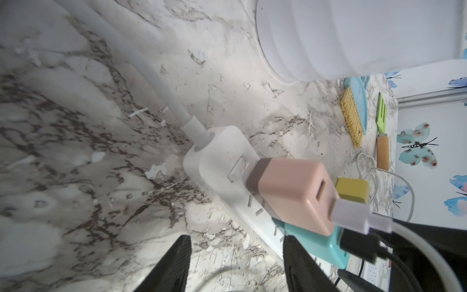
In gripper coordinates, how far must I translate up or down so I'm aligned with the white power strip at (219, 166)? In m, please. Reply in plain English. The up/down offset of the white power strip at (219, 166) from the tool axis, in the gripper frame, is 0.033 metres up.
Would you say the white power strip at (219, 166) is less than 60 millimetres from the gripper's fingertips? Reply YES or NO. YES
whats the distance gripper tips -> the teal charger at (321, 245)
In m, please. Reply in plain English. Distance from the claw tips to the teal charger at (321, 245) is estimated at 0.055 metres.
